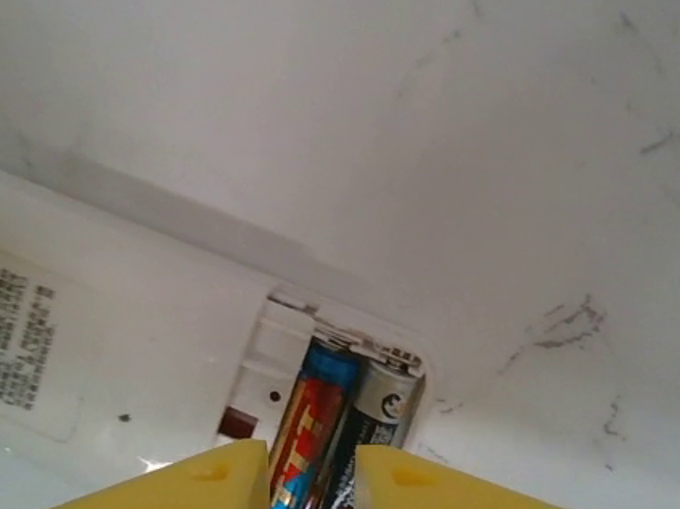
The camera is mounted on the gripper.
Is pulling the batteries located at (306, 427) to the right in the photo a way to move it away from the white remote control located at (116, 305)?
Yes.

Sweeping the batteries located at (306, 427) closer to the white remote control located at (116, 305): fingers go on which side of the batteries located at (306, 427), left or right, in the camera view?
Right.

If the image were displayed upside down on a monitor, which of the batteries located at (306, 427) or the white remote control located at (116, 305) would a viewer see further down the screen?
The white remote control.

